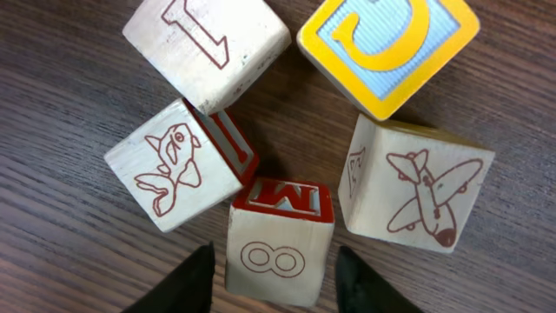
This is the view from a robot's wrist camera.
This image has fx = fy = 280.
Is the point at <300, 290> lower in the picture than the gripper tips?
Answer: Yes.
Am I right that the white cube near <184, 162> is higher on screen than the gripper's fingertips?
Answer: Yes.
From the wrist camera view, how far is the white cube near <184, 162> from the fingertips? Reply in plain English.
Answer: That's about 45 millimetres.
